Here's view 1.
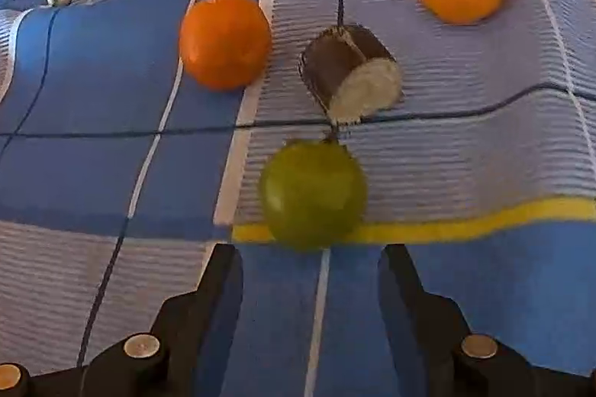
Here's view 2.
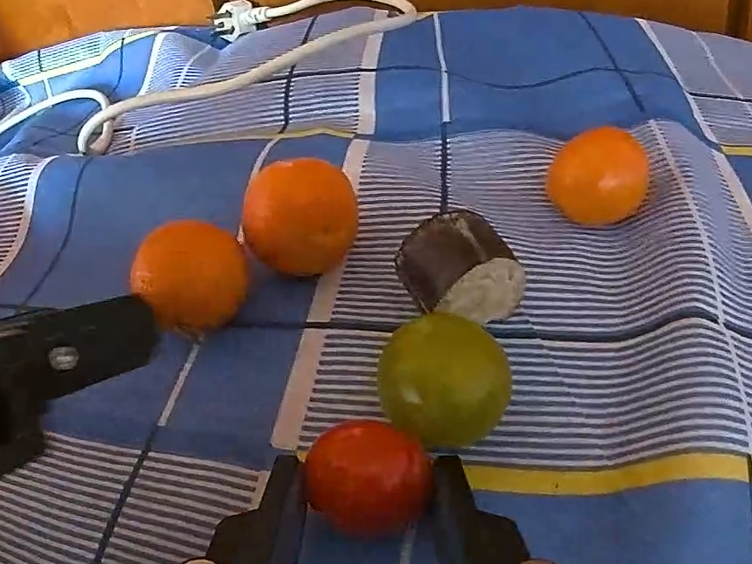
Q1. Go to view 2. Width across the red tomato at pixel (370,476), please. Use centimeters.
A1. 2.7 cm

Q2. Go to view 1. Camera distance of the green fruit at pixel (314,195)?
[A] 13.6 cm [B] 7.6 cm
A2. [A] 13.6 cm

